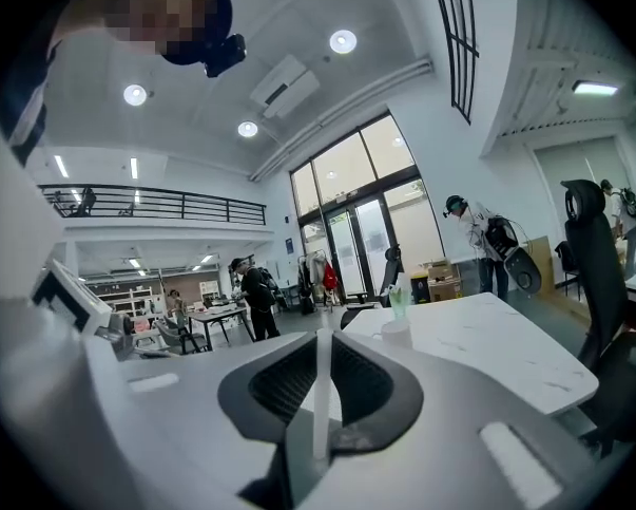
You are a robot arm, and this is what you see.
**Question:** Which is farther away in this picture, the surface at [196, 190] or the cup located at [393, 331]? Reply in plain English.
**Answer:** The surface at [196, 190] is deeper.

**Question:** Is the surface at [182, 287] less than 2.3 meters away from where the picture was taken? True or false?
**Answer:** False

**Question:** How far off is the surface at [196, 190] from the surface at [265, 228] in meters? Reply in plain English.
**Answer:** 2.22 meters or so.

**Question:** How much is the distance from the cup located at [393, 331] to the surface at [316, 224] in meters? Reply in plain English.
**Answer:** approx 4.01 meters

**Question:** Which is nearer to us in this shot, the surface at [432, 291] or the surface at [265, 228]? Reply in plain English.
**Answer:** the surface at [432, 291]

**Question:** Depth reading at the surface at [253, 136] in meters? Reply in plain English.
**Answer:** It's 3.80 meters away.

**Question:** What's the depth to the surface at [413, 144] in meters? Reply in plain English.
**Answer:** I'd say 2.37 meters.

